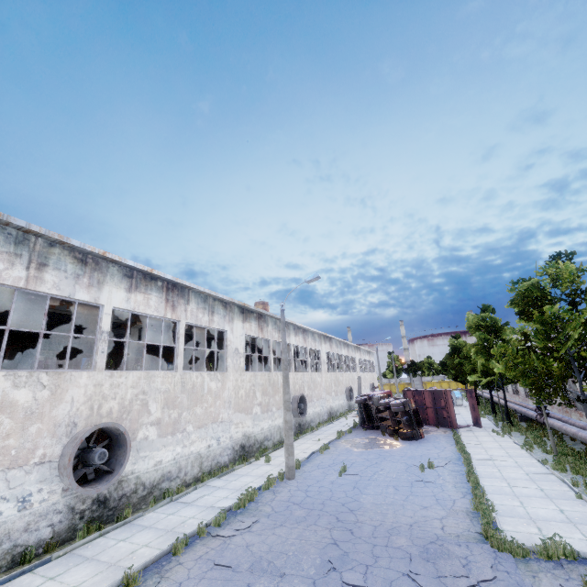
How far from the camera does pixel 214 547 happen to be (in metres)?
8.73

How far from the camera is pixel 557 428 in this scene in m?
17.6

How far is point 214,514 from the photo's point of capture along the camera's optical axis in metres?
11.0

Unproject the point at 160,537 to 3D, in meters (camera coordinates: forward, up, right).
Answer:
(9.47, -7.89, -4.31)

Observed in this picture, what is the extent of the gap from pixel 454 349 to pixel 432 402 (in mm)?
27350

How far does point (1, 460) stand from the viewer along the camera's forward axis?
8.43 meters

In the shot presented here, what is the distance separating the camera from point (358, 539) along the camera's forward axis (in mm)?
8648

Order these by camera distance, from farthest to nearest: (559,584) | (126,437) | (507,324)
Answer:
(507,324), (126,437), (559,584)

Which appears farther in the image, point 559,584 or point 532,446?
point 532,446

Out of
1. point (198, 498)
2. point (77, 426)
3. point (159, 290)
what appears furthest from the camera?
point (159, 290)

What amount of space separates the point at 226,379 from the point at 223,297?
5071mm

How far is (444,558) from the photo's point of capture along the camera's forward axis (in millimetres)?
7523

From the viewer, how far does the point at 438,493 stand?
11578 mm

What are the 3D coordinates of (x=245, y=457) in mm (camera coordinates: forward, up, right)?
(18016, -10049, -2956)

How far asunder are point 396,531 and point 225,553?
5124 millimetres

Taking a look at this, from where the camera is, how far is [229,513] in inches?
433

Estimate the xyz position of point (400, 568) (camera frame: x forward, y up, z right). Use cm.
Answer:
(726, -680, 264)

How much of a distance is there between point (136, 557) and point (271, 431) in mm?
14079

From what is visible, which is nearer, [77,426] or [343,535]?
[343,535]

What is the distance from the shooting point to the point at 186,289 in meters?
16.4

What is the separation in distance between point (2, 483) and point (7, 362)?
17.0 m

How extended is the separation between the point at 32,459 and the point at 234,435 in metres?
10.5
